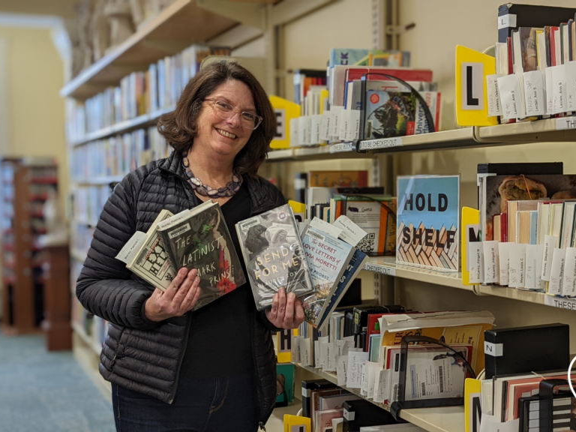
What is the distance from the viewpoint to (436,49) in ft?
7.98

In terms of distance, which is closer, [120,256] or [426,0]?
[120,256]

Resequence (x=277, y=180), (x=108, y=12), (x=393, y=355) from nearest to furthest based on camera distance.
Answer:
(x=393, y=355) → (x=277, y=180) → (x=108, y=12)

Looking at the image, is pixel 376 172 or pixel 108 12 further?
pixel 108 12

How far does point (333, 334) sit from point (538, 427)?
0.90m

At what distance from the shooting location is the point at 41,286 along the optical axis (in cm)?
727

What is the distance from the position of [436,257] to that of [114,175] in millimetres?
3181

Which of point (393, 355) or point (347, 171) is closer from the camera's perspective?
point (393, 355)

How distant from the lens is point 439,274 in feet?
6.15

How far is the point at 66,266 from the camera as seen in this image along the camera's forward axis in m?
6.19

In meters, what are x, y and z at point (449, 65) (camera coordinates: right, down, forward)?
(0.58, -0.54, 2.37)

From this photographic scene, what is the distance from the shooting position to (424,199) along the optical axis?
6.82ft

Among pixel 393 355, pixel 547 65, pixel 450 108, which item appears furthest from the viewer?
pixel 450 108

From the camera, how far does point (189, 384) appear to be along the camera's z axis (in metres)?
1.67

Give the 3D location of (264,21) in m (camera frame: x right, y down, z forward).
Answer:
(-0.12, -1.00, 3.37)

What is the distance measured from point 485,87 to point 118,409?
4.21 ft

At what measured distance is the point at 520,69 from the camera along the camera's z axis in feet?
5.16

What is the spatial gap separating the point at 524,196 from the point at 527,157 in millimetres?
450

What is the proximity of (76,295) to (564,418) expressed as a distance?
49.5 inches

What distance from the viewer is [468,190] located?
2.33 m

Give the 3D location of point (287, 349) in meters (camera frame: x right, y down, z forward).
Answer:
(0.00, 0.53, 2.61)

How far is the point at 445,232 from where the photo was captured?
1.98m

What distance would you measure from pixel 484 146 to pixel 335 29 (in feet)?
3.48
